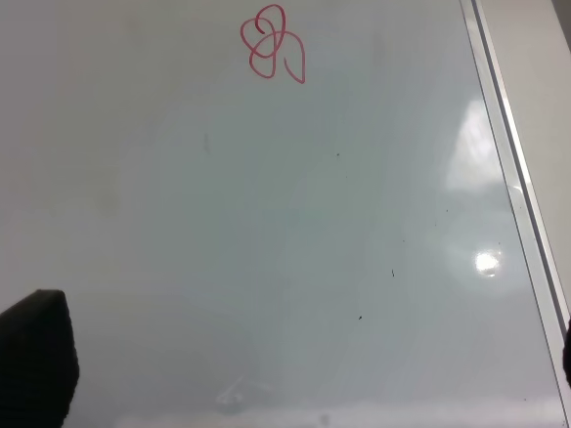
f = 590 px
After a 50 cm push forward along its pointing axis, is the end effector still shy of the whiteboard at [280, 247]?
No.
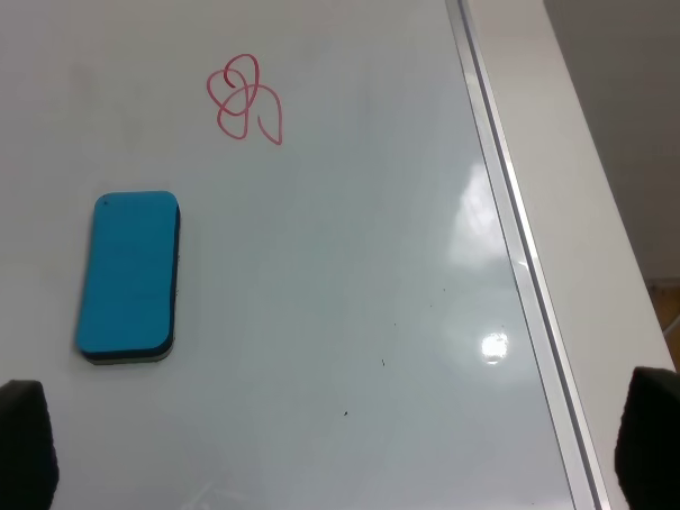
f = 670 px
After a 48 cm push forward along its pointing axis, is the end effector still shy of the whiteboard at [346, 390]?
No.
